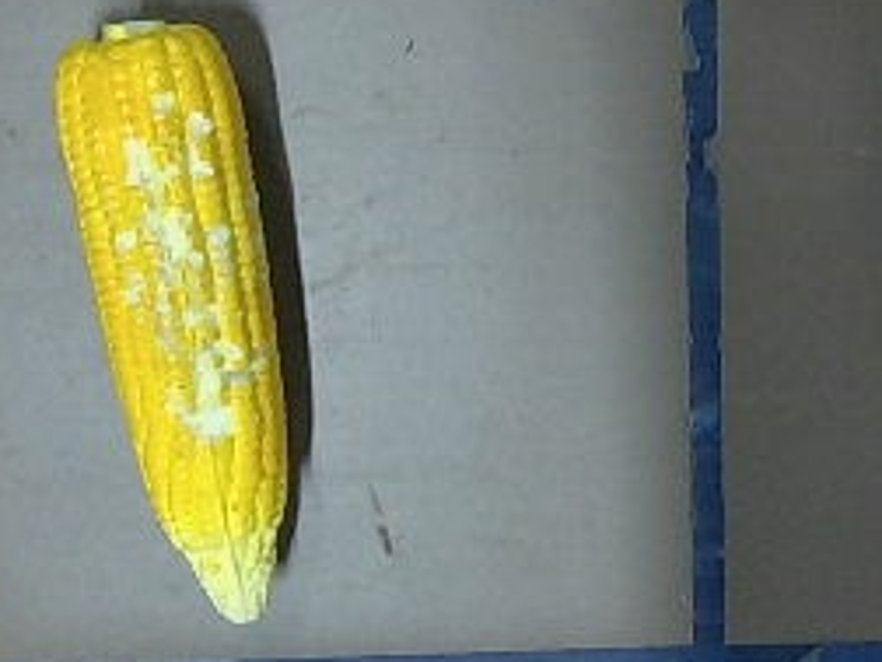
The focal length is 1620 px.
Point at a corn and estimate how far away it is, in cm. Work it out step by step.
Location: (145, 99)
Opposite edges: (132, 25), (239, 622)
Size in pixels = sqrt((239 - 132)^2 + (622 - 25)^2) = 607 px
True size: about 18.6 cm
Depth = focal length * true size / size in pixels = 1620 * 18.6 / 607 = 49.6 cm
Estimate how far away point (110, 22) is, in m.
0.482
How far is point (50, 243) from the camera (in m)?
0.500
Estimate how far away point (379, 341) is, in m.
0.505
